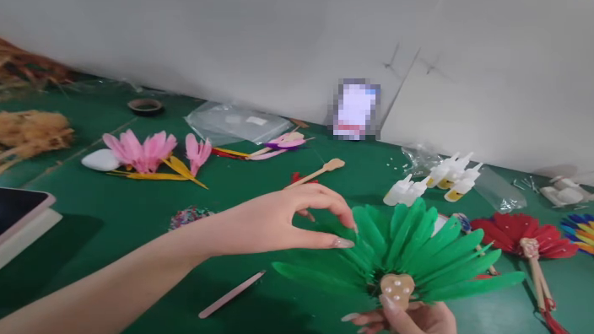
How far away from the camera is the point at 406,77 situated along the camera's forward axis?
52.1cm

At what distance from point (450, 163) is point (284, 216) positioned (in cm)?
43.7

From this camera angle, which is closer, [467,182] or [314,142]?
[467,182]

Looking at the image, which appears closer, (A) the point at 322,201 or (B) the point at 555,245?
(A) the point at 322,201

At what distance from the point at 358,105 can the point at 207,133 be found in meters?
0.322

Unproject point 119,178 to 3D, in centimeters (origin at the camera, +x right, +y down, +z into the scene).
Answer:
(-27.6, 3.2, 50.7)

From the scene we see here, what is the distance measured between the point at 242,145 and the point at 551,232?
658 millimetres

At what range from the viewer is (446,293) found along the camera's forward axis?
19.5 centimetres

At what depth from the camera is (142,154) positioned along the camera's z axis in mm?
535

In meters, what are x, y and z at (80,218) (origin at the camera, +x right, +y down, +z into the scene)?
(-0.296, 0.103, 0.441)

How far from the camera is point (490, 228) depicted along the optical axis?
41.8 centimetres

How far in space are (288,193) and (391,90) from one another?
45.2 cm

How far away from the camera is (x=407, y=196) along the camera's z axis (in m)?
0.445

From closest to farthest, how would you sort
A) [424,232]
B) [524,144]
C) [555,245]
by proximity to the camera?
[424,232] < [555,245] < [524,144]

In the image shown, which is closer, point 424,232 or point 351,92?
point 424,232

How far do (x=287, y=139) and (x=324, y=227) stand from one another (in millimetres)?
420

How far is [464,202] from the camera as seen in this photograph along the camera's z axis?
1.664 feet

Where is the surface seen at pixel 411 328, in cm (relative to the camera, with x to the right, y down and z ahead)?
(9.2, 17.8, 18.1)

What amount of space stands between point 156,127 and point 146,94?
0.134 m

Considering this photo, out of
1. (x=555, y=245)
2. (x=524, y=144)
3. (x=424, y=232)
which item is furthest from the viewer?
(x=524, y=144)

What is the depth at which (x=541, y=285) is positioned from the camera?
331 mm

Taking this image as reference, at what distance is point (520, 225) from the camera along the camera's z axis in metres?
0.415

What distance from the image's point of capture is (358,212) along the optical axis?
22.6 cm
